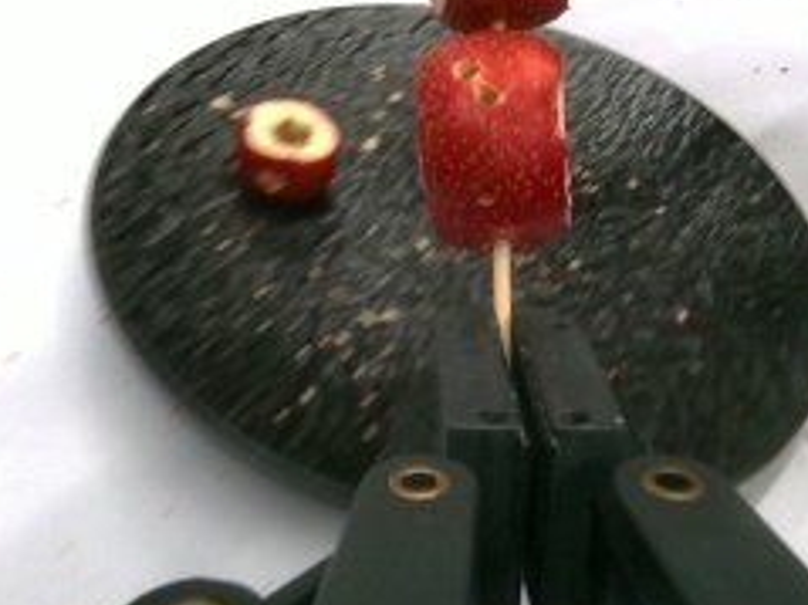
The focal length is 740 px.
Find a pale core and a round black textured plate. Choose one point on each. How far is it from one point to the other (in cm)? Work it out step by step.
Pale core: at (289, 150), depth ~ 20.3 cm
Round black textured plate: at (654, 309), depth ~ 20.9 cm
Offset across the image ~ 11.2 cm
Depth offset = 20.9 - 20.3 = 0.6 cm
Distance = sqrt(offset across the image**2 + depth offset**2) = sqrt(11.2**2 + 0.6**2) = 11.2 cm
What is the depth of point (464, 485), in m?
0.071
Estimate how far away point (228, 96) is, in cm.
23.1
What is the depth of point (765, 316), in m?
0.204
